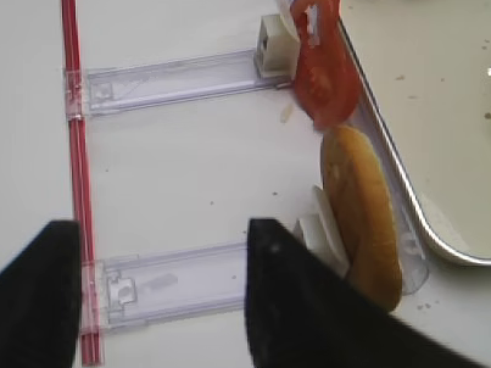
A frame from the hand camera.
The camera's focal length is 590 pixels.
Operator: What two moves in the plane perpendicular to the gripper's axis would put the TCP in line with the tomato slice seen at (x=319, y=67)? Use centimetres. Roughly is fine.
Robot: right by 10 and down by 3
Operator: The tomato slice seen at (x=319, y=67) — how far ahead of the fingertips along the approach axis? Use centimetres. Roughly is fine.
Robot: 26
